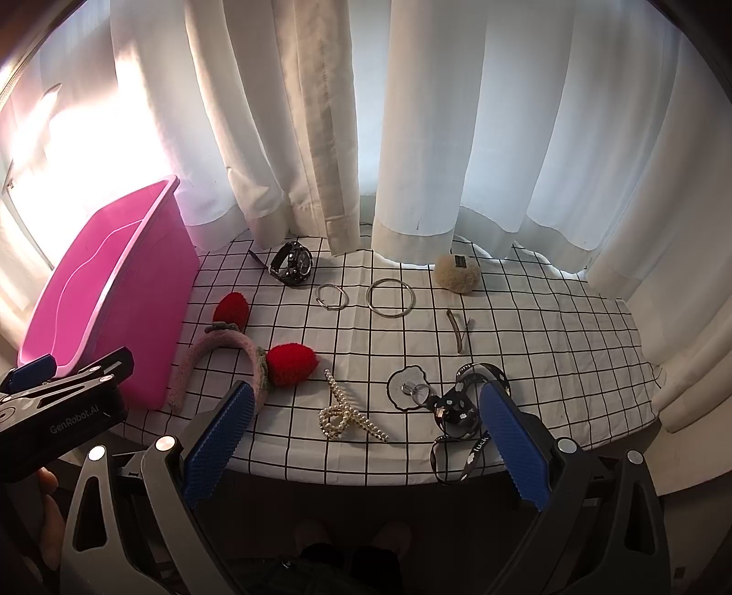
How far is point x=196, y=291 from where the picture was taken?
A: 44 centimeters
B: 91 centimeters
A

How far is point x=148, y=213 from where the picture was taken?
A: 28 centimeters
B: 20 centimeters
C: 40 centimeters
A

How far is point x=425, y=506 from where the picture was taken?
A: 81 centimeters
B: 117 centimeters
A

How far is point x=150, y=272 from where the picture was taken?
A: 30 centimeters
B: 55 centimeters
A

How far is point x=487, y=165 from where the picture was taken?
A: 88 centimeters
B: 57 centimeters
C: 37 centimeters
C

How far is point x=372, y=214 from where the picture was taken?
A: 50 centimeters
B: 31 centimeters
A

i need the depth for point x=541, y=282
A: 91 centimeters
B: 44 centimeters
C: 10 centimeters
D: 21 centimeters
B

